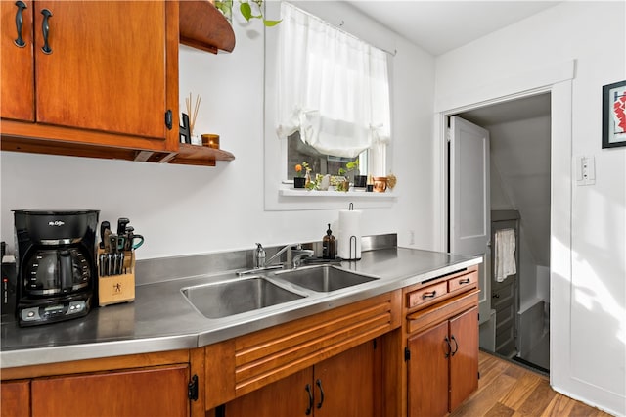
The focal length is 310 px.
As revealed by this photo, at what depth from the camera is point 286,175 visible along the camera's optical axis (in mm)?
1905

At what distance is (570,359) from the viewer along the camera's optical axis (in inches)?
80.4

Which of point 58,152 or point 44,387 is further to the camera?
point 58,152

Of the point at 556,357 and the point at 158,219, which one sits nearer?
the point at 158,219

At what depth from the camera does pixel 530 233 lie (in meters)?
3.88

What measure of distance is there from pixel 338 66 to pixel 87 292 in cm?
189

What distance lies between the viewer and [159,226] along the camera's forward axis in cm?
140

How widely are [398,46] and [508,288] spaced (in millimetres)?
2931

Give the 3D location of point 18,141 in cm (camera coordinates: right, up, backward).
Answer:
(-98, 22, -102)

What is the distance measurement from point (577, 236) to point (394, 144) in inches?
53.9

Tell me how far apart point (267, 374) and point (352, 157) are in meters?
1.60

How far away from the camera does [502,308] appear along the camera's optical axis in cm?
347

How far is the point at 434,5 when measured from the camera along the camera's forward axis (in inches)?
84.2

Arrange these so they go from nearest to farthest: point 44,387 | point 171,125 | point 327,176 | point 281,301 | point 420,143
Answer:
point 44,387
point 171,125
point 281,301
point 327,176
point 420,143

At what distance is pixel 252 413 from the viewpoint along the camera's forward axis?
3.64 feet

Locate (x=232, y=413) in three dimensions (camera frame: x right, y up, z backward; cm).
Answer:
(-28, -71, -107)

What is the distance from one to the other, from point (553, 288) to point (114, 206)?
270 centimetres

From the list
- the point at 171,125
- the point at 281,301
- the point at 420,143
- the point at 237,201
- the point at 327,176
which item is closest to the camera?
the point at 171,125

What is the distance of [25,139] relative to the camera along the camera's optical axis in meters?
0.98

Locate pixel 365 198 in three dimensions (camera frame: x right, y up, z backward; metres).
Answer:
(0.38, 0.07, -2.24)

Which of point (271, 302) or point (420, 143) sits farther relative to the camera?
point (420, 143)

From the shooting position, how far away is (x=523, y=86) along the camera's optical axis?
2260mm

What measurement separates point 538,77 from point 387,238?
1.56 m
